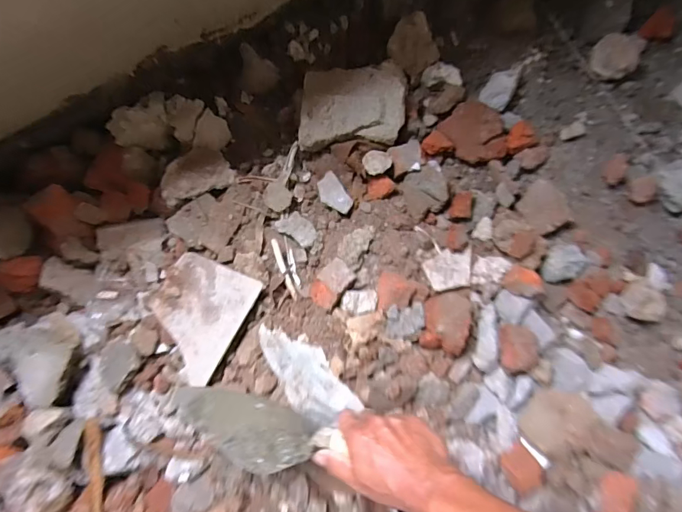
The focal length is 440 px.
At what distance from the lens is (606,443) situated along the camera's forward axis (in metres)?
0.61

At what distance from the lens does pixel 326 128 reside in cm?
64.7

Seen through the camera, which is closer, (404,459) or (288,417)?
(404,459)

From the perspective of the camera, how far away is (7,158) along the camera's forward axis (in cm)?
63.2

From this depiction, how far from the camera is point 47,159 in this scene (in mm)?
661

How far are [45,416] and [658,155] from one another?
1.04 meters

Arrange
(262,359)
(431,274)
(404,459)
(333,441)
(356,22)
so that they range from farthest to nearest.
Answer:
(356,22), (431,274), (262,359), (333,441), (404,459)

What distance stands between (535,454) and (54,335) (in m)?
0.70

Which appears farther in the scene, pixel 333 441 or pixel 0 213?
pixel 0 213

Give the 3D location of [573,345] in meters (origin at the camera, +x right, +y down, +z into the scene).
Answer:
(0.366, 0.141, 0.699)

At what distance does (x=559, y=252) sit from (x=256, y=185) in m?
0.47

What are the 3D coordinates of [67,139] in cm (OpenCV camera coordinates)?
(-40.9, -17.4, 66.4)

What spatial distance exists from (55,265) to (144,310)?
155 millimetres

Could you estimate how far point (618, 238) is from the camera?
2.380ft

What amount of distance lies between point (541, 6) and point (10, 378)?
0.98 meters

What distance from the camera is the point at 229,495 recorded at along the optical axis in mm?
616

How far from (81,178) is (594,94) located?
2.765ft

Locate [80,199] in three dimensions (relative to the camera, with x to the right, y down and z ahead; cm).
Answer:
(-38.4, -8.3, 65.4)

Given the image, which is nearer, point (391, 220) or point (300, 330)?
point (300, 330)

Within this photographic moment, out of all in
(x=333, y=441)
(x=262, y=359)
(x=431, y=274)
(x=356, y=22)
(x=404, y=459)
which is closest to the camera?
(x=404, y=459)

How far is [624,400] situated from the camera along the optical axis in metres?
0.66

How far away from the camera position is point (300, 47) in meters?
0.71

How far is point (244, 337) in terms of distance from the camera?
607 millimetres
